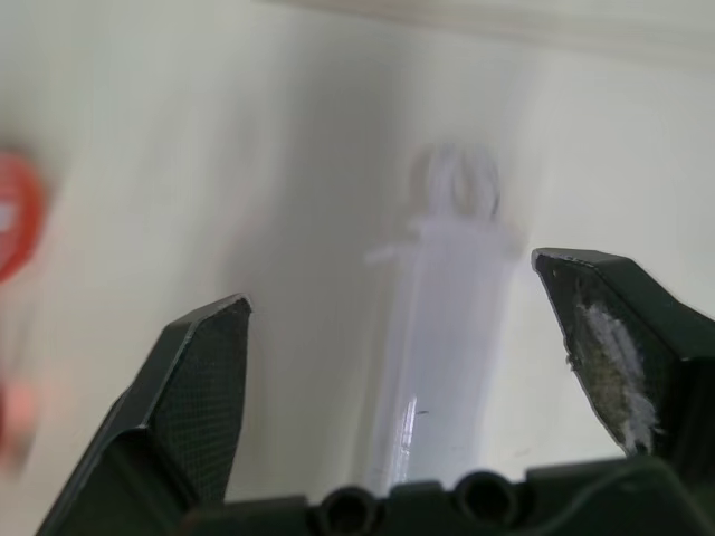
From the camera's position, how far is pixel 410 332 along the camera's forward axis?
14.7 centimetres

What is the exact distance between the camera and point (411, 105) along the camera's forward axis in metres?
0.169

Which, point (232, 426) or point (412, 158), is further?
point (412, 158)

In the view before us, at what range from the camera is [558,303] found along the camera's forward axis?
9.3cm

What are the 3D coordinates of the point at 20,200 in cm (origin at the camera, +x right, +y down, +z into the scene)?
(-12.6, -2.6, 16.6)

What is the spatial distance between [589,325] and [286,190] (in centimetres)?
11.6

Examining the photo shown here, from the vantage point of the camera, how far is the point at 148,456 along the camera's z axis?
62 mm

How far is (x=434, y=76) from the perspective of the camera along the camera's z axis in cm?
17.1

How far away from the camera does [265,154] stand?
16.8 centimetres

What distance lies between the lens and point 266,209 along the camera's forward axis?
0.538ft

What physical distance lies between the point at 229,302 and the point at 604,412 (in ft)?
0.249

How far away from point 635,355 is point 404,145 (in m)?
0.117

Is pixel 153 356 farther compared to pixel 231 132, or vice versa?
pixel 231 132

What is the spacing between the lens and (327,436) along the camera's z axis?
0.476 ft

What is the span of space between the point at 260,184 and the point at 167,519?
12.4 cm

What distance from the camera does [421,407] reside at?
144 millimetres

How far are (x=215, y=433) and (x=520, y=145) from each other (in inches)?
5.55

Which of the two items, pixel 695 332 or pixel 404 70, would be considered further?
pixel 404 70

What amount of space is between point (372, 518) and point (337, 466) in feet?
0.297

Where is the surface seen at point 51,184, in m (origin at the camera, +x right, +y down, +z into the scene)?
(-0.114, -0.032, 0.166)

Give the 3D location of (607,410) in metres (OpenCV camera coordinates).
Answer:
(0.044, 0.025, 0.076)
